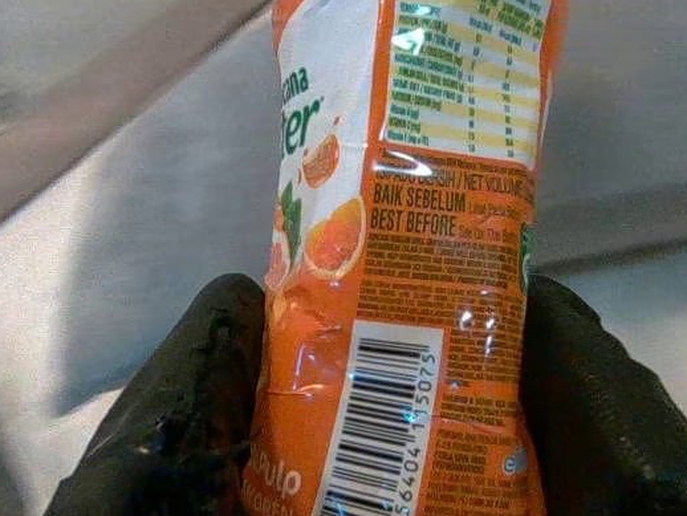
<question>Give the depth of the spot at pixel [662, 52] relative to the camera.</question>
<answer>Roughly 18.3 cm from the viewpoint.</answer>
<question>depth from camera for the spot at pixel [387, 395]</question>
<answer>About 6.8 cm from the camera.</answer>
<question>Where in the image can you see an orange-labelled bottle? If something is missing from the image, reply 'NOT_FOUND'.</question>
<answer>[421, 227]</answer>
